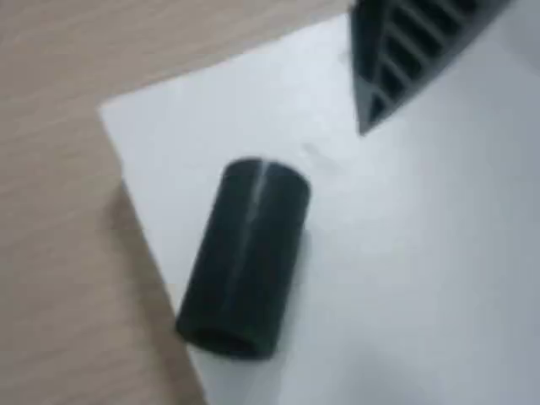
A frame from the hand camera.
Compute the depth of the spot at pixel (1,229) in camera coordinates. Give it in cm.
About 18 centimeters.
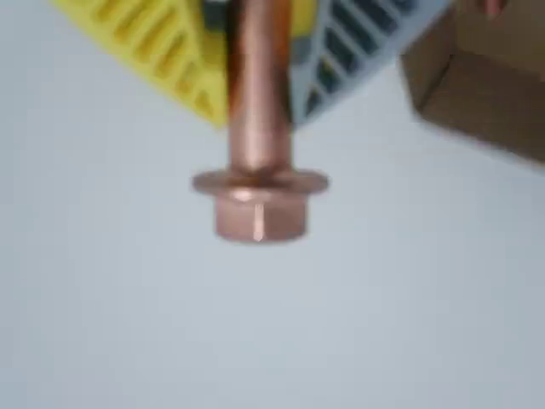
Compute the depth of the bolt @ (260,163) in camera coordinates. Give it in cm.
About 11 centimeters.
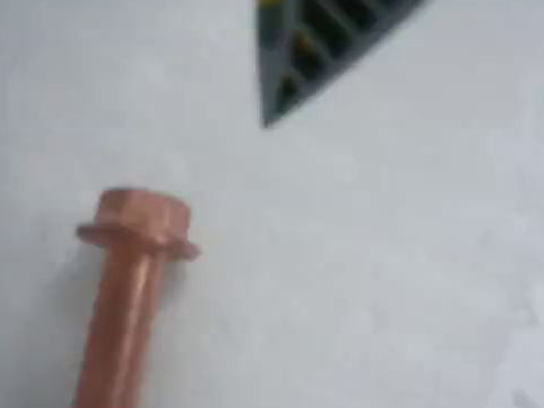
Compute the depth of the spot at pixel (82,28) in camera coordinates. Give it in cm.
About 20 centimeters.
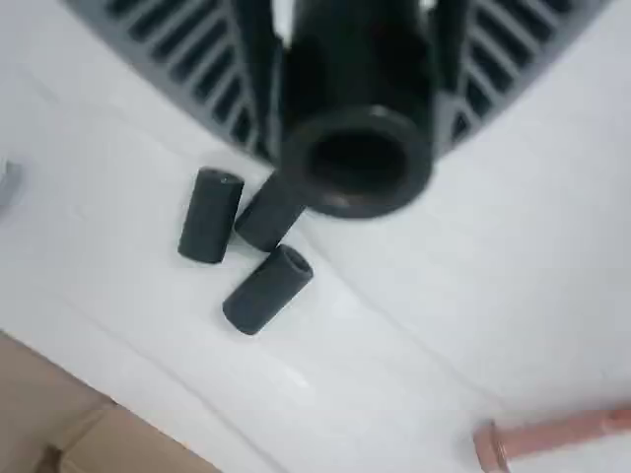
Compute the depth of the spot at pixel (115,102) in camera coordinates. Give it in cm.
About 34 centimeters.
